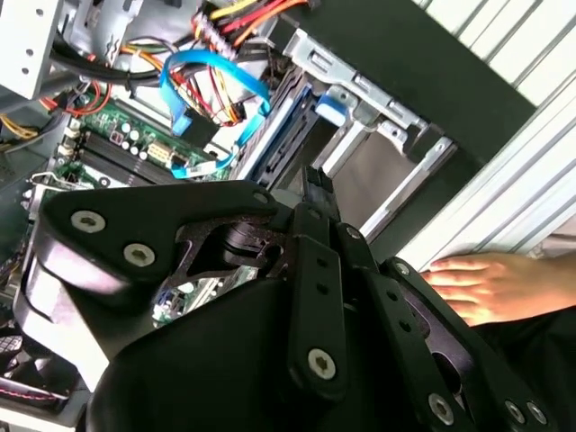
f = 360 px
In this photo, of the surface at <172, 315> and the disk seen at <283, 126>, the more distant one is the surface at <172, 315>.
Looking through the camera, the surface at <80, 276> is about 7 cm away.
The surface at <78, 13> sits 25 cm from the camera.
